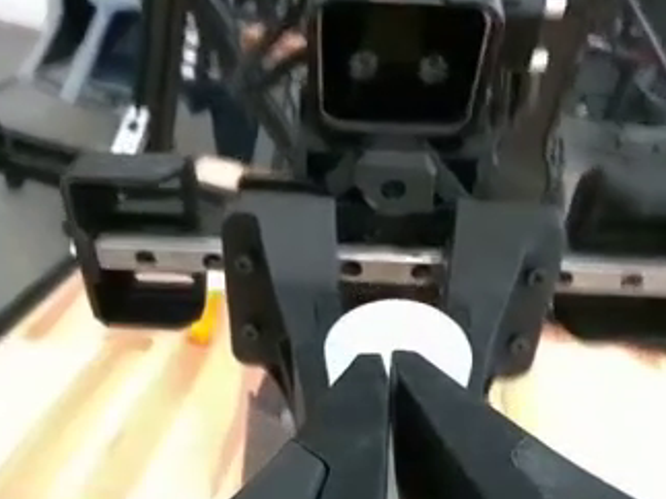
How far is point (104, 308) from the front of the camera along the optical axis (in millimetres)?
201

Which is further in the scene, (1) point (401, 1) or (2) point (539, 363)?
(2) point (539, 363)

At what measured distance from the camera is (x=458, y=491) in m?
0.071

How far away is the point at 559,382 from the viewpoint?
581 mm

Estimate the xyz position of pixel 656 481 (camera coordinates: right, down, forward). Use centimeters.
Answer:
(24.2, 17.3, 49.0)

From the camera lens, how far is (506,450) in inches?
2.79

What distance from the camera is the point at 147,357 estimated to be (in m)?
0.491

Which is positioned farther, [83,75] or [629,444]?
[83,75]

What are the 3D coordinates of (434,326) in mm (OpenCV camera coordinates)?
(18, 14, 120)

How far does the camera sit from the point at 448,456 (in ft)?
0.242

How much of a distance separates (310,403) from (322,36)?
3.62 inches

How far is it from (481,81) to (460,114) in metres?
0.012

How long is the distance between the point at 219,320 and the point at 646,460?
0.354 meters

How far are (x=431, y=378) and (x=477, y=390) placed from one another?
52 mm

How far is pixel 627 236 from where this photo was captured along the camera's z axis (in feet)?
0.595

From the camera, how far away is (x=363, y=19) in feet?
0.551

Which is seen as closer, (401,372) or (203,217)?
(401,372)

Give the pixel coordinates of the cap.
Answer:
(398, 345)
